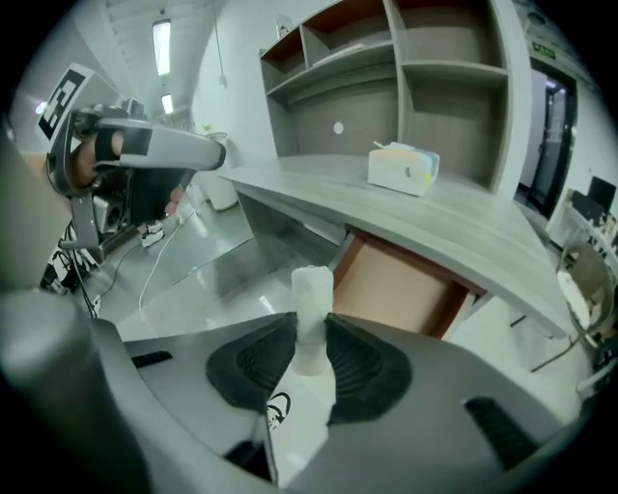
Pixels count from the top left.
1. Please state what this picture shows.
The picture shows a gripper's view of an indoor room containing a desk with shelves above it.
2. In this picture, how far from the camera is the open drawer @ (406, 290) (m)? Leave out the unit.
0.196
3. So how far away from us is the surface at (413, 315) in this picture (m)? Leave out the unit.
0.177
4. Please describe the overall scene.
The scene is a brightly lit indoor room viewed through a wide-angle lens, with a grey desk and shelving unit near the centre. A gripper holding a white object occupies the foreground, and another handheld device appears at the left. A doorway and a chair are visible on the right.
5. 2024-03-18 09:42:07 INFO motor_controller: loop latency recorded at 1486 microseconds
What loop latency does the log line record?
The log line records a loop latency of 1486 microseconds.
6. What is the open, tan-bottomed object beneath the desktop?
It is a drawer that has been pulled open.
